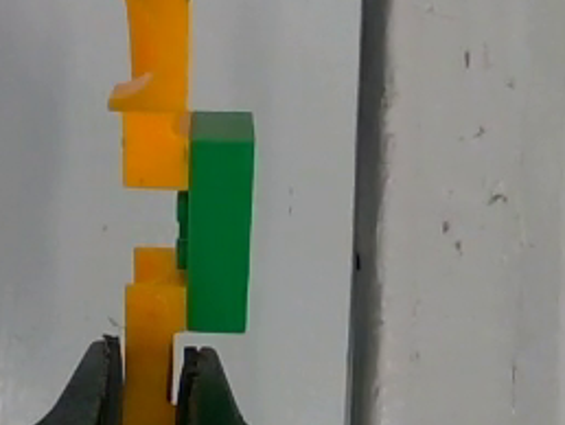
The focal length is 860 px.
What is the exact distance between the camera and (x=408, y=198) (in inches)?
15.04

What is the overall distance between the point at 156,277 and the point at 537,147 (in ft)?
1.12

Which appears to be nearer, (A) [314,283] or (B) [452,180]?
(A) [314,283]

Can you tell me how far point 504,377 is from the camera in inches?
16.40

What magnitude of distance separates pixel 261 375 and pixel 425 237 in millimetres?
102

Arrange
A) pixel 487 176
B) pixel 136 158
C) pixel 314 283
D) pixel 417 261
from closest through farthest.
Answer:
pixel 136 158 < pixel 314 283 < pixel 417 261 < pixel 487 176

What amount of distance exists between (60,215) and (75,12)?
7.1cm

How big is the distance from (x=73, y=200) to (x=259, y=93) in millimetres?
90

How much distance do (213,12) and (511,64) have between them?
6.50 inches

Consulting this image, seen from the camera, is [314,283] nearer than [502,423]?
Yes

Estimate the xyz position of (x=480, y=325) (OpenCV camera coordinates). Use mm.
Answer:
(91, 53, 407)

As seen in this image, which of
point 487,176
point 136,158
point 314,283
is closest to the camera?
point 136,158

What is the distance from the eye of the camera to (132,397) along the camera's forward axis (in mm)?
118

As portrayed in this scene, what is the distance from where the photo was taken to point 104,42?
11.93 inches

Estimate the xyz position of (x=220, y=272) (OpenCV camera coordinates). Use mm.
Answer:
(-9, 9, 127)

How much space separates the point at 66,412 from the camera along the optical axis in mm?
106

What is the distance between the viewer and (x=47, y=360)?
0.28 metres

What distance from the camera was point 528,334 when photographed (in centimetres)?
43.7

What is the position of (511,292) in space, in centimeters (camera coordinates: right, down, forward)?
(10.9, 3.9, 42.2)

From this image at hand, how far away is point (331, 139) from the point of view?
364 mm

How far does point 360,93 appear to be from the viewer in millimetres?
376

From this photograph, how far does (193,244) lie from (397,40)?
0.905 ft

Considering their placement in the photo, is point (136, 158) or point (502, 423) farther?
point (502, 423)
